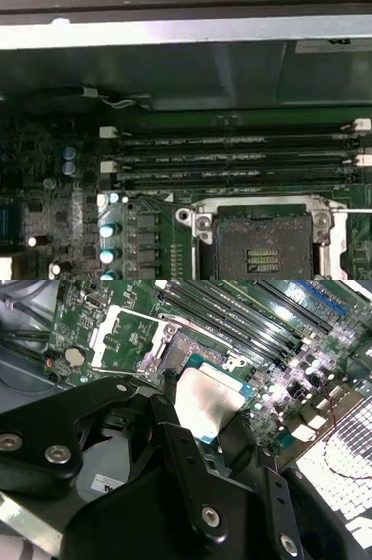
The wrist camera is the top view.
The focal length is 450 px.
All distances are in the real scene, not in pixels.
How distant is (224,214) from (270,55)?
12.1 centimetres

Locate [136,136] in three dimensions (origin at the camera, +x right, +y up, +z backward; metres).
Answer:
(-0.029, 0.002, -0.274)

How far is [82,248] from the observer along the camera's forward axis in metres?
0.274

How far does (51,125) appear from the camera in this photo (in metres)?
0.286

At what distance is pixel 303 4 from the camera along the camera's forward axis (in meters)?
0.121

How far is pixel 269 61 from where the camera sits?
17.9 centimetres

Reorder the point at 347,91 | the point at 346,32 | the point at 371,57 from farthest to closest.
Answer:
the point at 347,91 → the point at 371,57 → the point at 346,32

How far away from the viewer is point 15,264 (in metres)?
0.256

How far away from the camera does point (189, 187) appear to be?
269 mm

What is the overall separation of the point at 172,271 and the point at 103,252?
4.2 centimetres

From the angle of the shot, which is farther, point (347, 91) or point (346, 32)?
point (347, 91)

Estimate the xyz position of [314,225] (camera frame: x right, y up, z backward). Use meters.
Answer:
(0.076, -0.050, -0.253)

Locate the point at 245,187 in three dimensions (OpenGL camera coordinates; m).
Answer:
(0.036, -0.028, -0.263)

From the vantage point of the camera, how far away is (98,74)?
205 millimetres

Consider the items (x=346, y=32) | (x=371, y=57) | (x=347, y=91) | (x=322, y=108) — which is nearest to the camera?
(x=346, y=32)

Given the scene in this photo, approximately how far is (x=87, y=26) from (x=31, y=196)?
180 millimetres

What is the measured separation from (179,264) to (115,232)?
4.2cm

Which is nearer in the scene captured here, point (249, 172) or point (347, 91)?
point (347, 91)

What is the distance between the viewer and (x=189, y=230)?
0.872 feet

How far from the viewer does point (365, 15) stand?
11.8 centimetres

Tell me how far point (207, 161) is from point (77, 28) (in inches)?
5.97

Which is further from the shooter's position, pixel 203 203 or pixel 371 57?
pixel 203 203
